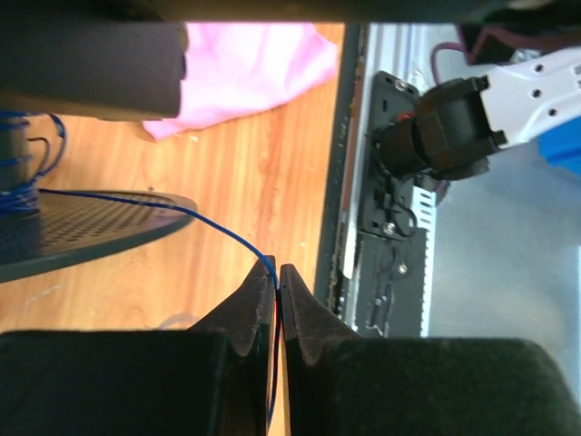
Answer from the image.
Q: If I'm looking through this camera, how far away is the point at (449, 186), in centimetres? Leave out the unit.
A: 51.9
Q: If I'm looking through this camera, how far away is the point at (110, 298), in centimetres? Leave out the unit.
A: 30.9
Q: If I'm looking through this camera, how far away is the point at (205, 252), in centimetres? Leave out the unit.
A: 35.2
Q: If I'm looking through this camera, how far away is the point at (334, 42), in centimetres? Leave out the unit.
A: 45.9
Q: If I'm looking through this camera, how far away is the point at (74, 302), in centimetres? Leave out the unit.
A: 29.7
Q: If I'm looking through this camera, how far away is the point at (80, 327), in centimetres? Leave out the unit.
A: 29.6
